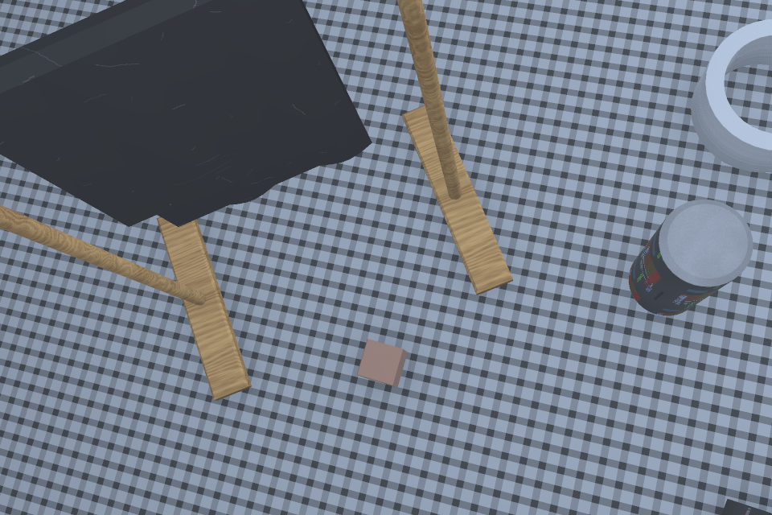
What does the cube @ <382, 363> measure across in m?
0.03 m.
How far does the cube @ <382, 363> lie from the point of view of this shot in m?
0.58 m.
